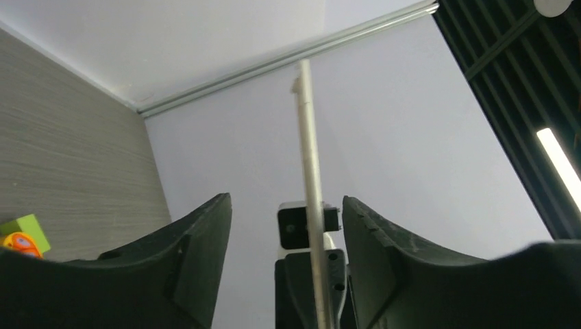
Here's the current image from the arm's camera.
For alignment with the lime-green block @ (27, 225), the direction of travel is left.
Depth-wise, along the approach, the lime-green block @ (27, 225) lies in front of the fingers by 9 cm.
